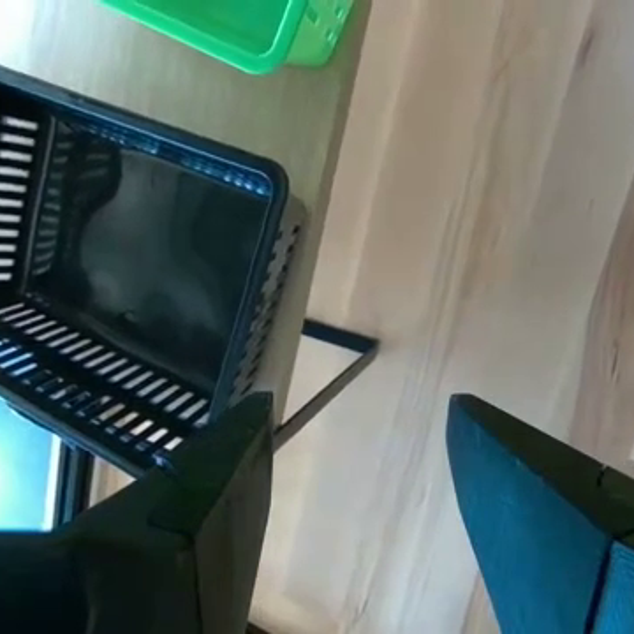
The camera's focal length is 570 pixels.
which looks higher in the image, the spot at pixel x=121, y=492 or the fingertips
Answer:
In the image, the fingertips appear higher than the spot at pixel x=121, y=492.
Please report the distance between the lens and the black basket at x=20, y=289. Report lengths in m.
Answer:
Maybe 0.262 m.
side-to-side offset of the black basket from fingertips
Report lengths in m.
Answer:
Roughly 0.149 m to the left for the black basket.
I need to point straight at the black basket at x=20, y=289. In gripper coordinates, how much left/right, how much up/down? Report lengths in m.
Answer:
The sideways and vertical offset from the gripper's axis to the black basket at x=20, y=289 is 0.149 m to the left and 0.020 m down.
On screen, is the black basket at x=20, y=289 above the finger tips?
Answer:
Yes.
